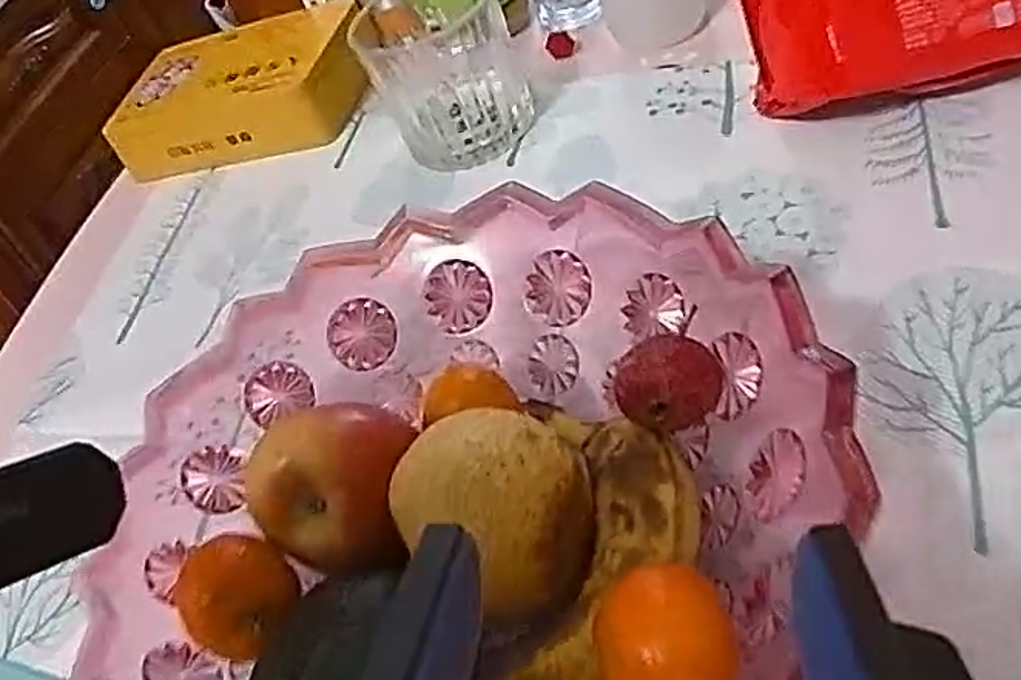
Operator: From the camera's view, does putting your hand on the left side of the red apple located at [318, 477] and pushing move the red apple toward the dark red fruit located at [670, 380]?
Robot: Yes.
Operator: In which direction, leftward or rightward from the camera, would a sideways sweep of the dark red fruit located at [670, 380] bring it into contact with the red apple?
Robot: Leftward.
